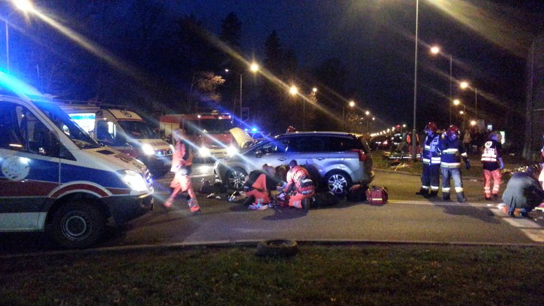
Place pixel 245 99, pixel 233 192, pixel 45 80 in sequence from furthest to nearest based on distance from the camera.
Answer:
pixel 245 99 → pixel 45 80 → pixel 233 192

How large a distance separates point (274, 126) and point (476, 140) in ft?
103

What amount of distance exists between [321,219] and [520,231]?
143 inches

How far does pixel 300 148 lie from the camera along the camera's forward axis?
13180mm

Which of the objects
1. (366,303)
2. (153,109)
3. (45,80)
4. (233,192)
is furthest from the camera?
(153,109)

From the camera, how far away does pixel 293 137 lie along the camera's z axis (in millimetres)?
13320

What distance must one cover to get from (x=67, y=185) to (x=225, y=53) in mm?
58081

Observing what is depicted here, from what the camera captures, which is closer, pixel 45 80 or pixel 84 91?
pixel 45 80

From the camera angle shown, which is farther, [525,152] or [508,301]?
[525,152]

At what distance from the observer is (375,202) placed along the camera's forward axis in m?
12.0

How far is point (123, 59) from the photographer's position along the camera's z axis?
43688 mm

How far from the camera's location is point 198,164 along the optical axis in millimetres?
23516

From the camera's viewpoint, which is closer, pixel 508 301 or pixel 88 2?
pixel 508 301

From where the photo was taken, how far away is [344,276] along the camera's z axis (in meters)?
5.90

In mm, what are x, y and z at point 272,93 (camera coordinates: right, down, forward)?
(135, -8231, 69938)

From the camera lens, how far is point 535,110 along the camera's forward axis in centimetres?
2617

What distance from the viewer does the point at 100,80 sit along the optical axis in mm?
37938

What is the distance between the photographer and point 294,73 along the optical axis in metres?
74.9

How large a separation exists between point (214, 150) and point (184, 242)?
17.4 meters

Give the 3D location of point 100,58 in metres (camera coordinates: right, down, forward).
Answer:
(-12.90, -7.09, 37.91)

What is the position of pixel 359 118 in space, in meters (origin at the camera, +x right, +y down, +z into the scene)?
(13.61, -5.37, 78.06)

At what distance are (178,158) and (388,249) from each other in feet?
16.6

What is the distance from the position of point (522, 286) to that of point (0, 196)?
23.4 feet
